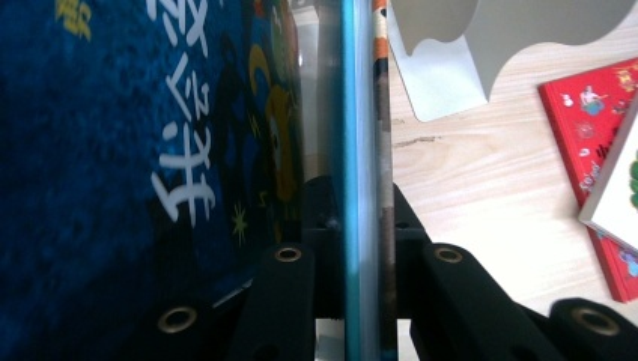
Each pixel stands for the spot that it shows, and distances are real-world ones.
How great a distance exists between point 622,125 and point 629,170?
0.180 feet

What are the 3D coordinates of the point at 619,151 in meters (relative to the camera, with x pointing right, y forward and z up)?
(0.318, 0.343, 0.031)

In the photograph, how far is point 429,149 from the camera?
0.345 m

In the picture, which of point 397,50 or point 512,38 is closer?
point 512,38

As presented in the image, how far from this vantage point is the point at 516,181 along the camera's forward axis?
351 millimetres

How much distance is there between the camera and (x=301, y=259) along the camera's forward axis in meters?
0.072

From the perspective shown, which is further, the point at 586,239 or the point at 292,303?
the point at 586,239

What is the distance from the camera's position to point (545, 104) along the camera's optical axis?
361 millimetres

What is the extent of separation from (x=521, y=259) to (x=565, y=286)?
0.056 m

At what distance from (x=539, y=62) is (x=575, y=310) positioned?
406 mm

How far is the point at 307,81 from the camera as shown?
0.337 metres

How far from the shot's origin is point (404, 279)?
3.11 inches

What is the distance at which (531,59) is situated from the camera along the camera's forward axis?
0.369m

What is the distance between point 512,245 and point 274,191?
28.2 cm

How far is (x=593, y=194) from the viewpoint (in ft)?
1.122

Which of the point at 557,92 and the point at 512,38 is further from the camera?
the point at 557,92

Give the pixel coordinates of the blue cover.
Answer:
(113, 164)

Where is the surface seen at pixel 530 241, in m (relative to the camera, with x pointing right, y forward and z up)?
(0.225, 0.346, -0.065)
